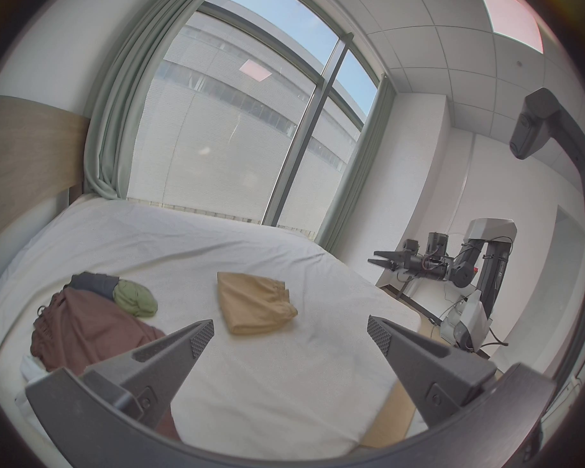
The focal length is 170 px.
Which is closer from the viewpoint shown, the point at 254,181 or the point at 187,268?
the point at 187,268

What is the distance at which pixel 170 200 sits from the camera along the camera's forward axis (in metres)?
1.099

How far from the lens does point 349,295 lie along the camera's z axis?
33.76 inches

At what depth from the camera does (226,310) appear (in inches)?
16.76

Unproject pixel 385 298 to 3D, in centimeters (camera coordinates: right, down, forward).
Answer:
(63.1, 43.3, 98.4)

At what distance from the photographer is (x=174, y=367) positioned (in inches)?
1.91

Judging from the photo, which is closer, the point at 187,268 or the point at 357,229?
the point at 187,268

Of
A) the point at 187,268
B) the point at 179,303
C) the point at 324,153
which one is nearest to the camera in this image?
the point at 179,303

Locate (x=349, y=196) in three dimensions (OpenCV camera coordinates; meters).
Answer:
(0.746, -0.494, 2.080)

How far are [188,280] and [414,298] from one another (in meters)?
2.926

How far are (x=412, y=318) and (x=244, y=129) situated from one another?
1.871m

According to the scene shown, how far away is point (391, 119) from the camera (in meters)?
1.910

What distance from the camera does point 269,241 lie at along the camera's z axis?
120.9cm

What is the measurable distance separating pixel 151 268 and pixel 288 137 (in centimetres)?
155.7

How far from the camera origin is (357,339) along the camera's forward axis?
535 mm

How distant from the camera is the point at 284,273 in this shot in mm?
827

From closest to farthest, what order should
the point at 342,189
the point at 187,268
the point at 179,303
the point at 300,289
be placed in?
the point at 179,303
the point at 187,268
the point at 300,289
the point at 342,189

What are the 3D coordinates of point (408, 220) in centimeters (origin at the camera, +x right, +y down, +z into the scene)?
(140.8, -16.4, 175.8)

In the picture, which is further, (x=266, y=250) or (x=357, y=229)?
(x=357, y=229)

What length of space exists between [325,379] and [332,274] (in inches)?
29.74

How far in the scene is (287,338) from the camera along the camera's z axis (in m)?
0.448

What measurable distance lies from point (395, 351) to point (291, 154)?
1702 mm

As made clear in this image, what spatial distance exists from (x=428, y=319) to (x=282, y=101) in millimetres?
3420
